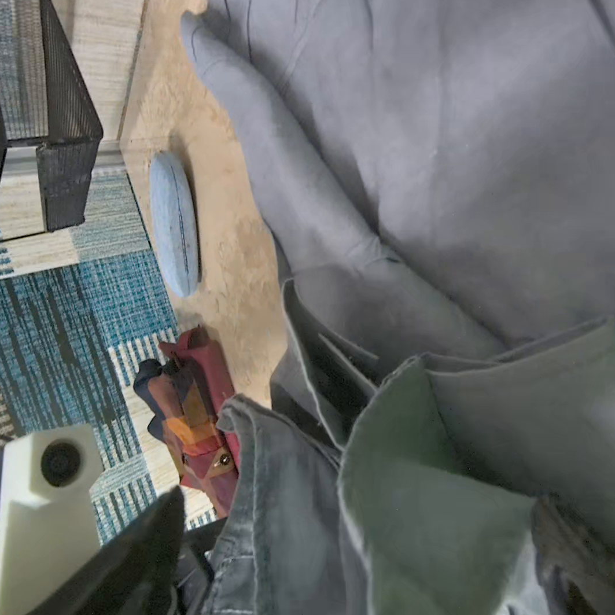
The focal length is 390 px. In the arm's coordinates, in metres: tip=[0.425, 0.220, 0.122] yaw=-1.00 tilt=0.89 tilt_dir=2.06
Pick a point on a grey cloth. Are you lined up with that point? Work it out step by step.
Grey cloth: at (520, 167)
Going straight down, the gripper lands at: (530, 381)
Gap right in the image: about -0.014 m
Gap up in the image: about 0.069 m
Image right, in the arm's axes = (cos(yaw), sin(yaw)) = (cos(-1.00), sin(-1.00)) = (0.540, -0.841)
Image up, in the arm's axes = (-sin(yaw), cos(yaw)) = (0.841, 0.540)
Move = gap right * image right + gap up * image up = -0.014 * (0.540, -0.841) + 0.069 * (0.841, 0.540) = (0.050, 0.049) m
New position = tip + move = (0.425, 0.220) + (0.050, 0.049) = (0.475, 0.269) m
Length of the move = sqrt(0.050^2 + 0.049^2) = 0.070 m
Lined up (within 0.02 m)? 0.070 >= 0.02, so no
